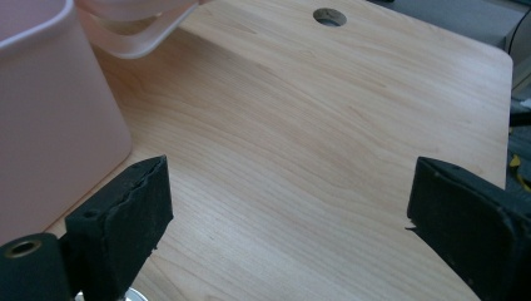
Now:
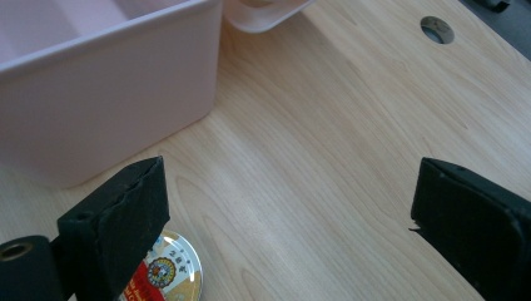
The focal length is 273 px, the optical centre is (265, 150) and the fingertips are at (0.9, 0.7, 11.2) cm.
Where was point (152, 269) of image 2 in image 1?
out of view
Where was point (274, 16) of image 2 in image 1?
[156, 36]
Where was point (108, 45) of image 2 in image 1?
out of view
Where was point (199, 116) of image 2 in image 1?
[121, 158]
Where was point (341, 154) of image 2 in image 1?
[277, 147]
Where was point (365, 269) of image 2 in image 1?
[336, 247]
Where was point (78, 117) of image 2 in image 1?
out of view
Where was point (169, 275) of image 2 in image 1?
out of view
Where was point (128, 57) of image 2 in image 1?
out of view
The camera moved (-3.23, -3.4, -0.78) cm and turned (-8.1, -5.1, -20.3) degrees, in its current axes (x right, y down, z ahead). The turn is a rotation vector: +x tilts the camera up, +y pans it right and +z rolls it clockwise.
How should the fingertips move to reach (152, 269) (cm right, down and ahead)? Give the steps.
In image 1: out of view, so can't triangulate
Depth by eye ≈ 17.3 cm
Right of the camera = (x − centre x) × depth / focal length = (152 − 265) × 17.3 / 273 = -7.2 cm
Down from the camera = (y − centre y) × depth / focal length = (269 − 150) × 17.3 / 273 = 7.5 cm
Offset = (right, down, depth) − fingertips = (-7.2, 7.5, 17.3) − (0.9, 0.7, 11.2) = (-8.1, 6.8, 6.1) cm
Between the fingers? no
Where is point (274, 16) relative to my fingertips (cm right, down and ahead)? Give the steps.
In image 1: (156, 36)
Lens distortion: small
Without the rotation = (156, 36) rotated by (8.1, 5.1, 20.3) degrees = (230, -37)
Disparity in y = -37 − 16 = -53 px
Pixels from centre = -37 − 150 = -187 px
Depth = (focal length × move down − pixels from centre × move ahead) / disparity = (273 × (-3.4) − (-187) × (-0.78)) / (-53) = (-928.2 − 145.86) / (-53) = -1074.06 / (-53) = 20.3 cm
Right of the camera = (x − centre x) × depth / focal length = (274 − 265) × 20.3 / 273 = 0.7 cm
Down from the camera = (y − centre y) × depth / focal length = (16 − 150) × 20.3 / 273 = -10.0 cm
Offset = (right, down, depth) − fingertips = (0.7, -10.0, 20.3) − (0.9, 0.7, 11.2) = (-0.2, -10.7, 9.1) cm
Between the fingers? no
